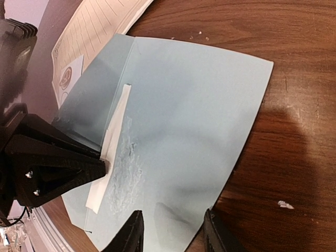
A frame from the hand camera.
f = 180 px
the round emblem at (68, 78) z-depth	8.0 inches.
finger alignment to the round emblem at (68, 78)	5.3 inches to the left and 2.4 inches up.
